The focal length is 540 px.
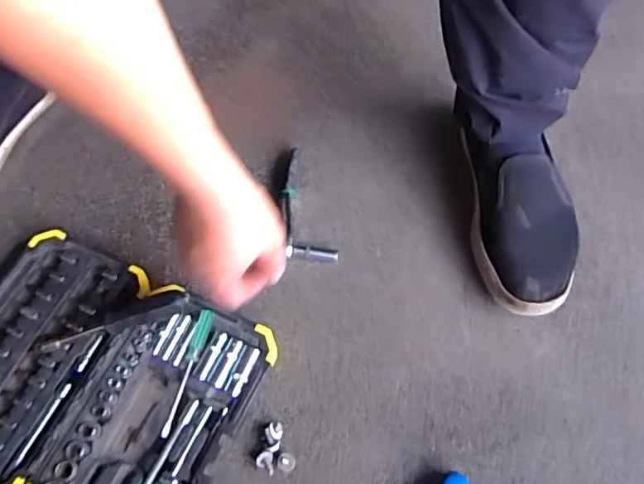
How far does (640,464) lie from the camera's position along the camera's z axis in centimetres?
52.5

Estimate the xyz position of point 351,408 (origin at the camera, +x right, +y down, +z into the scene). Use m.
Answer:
(0.031, 0.173, 0.557)

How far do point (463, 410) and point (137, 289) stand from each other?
368mm

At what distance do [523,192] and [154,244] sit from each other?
1.391 ft

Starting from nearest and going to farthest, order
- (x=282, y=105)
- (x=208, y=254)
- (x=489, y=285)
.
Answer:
(x=208, y=254) → (x=489, y=285) → (x=282, y=105)

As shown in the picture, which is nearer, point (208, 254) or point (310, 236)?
point (208, 254)

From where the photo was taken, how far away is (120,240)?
0.641 metres

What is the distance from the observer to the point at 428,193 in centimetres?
66.1

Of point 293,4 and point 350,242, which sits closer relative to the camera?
point 350,242

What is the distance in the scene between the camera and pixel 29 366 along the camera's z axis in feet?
1.856

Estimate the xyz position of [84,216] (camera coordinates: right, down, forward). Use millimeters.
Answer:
(-290, -31, 656)

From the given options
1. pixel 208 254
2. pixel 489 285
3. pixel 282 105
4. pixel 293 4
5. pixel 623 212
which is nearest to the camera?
pixel 208 254

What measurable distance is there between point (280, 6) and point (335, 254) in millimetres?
428

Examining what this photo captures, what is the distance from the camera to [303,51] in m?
0.773

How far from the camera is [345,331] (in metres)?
0.591

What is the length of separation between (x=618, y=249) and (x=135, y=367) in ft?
1.828

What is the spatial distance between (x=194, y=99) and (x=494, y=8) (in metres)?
0.260

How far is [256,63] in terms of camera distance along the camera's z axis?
76.6cm

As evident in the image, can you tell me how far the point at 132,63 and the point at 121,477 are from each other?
394mm

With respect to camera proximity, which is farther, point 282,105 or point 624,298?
point 282,105

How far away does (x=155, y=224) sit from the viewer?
0.651 m

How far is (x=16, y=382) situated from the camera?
56.0 cm

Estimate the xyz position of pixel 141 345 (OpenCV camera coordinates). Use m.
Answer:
(-0.189, 0.108, 0.562)
